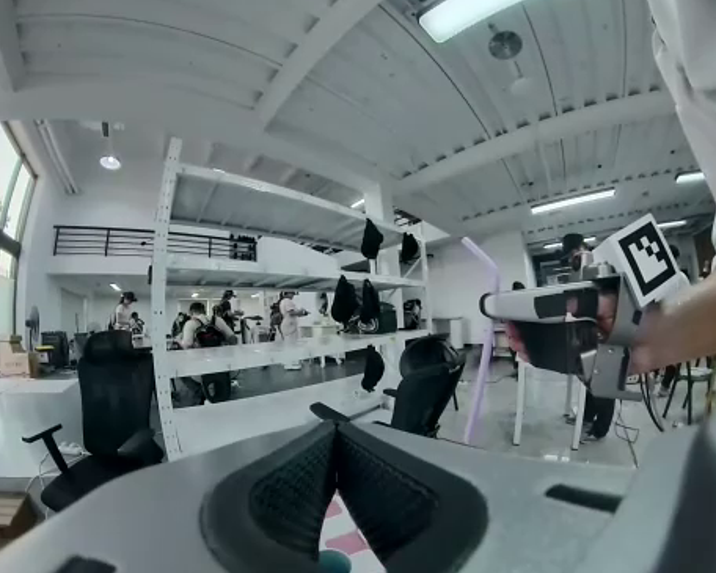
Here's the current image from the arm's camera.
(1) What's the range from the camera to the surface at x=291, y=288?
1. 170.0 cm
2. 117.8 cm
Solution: 1
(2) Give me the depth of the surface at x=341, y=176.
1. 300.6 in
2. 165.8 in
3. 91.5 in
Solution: 3
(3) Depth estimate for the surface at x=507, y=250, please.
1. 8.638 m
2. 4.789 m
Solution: 2
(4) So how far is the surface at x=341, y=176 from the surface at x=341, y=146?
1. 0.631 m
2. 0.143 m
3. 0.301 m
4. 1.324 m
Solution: 3
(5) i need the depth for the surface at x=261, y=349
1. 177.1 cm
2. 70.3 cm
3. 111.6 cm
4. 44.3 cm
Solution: 3
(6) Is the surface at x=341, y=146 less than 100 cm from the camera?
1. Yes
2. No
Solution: 2
